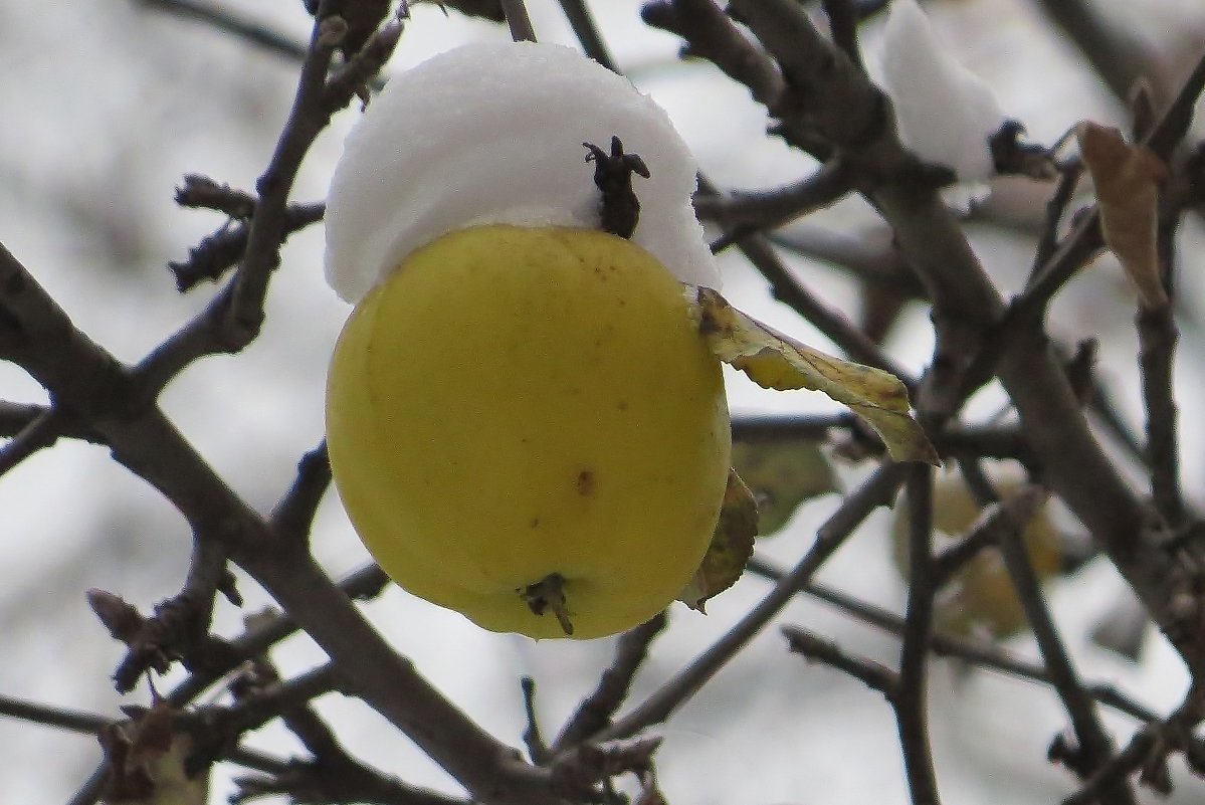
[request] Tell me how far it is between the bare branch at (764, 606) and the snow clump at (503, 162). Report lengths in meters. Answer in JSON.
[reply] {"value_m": 0.142}
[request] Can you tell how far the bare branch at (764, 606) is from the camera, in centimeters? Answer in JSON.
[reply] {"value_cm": 42.2}
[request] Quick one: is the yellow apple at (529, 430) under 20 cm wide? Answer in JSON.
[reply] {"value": true}
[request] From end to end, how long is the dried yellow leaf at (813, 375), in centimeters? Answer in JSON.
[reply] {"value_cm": 4.7}
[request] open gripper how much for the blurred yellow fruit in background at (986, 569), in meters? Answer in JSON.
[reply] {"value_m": 0.058}
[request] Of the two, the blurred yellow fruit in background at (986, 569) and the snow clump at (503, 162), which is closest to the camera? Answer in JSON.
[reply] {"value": "snow clump"}
